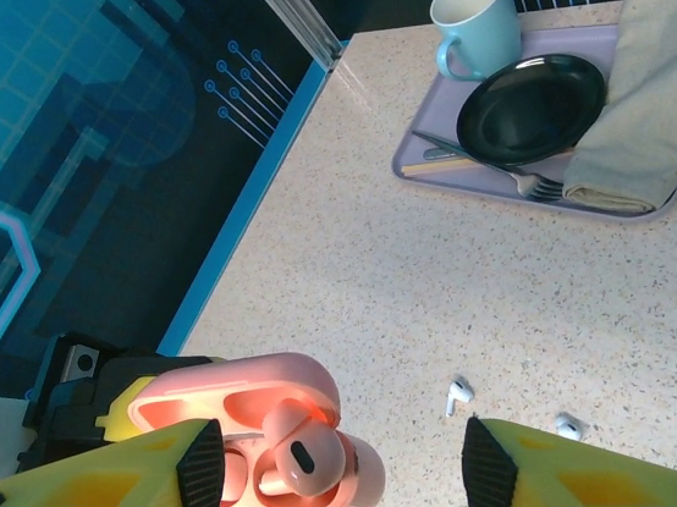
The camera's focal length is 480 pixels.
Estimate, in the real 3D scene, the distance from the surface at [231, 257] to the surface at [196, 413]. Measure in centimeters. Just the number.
61.5
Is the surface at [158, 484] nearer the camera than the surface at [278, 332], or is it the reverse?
surface at [158, 484]
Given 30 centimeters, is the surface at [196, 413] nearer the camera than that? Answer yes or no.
yes
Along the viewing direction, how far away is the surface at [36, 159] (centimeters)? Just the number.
58.0
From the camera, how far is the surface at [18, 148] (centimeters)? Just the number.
56.6
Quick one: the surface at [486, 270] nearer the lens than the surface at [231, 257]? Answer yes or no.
yes
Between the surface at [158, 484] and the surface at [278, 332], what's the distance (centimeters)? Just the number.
54.3
